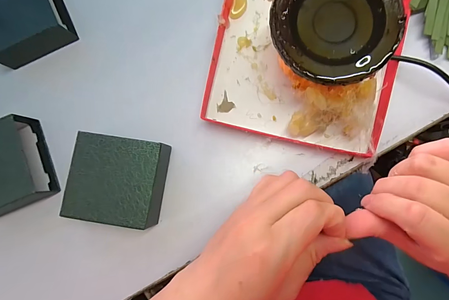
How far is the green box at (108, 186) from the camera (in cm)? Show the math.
Opposite edges: (68, 172), (164, 189)
Real size ≈ 10.7 cm
Apparent size = √((164 - 68)² + (189 - 172)²) = 97 px
Focal length ≈ 270 px
Distance = focal length · real size / apparent size = 270 · 10.7 / 97 = 29.8 cm
